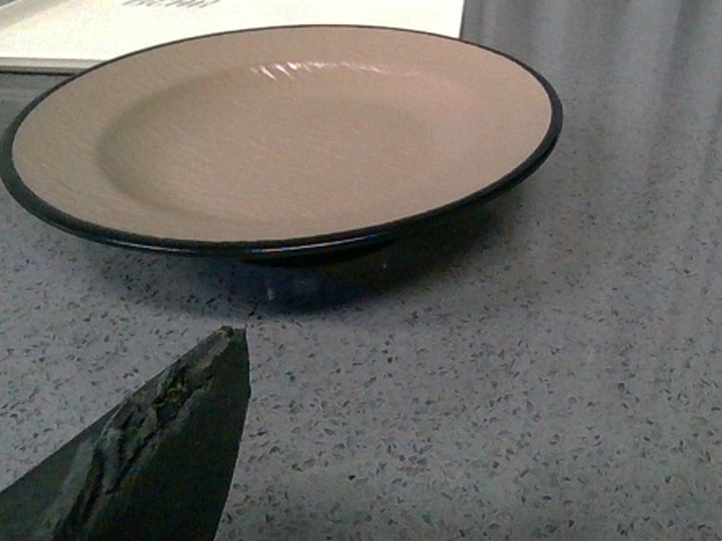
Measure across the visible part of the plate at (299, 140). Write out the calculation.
Actual size ≈ 20.2 cm
Edge pixels: (2, 142), (554, 142)
Size in the image = 554 − 2 = 552 px
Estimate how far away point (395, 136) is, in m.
0.309
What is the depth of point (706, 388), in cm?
20.5
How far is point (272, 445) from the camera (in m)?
0.183
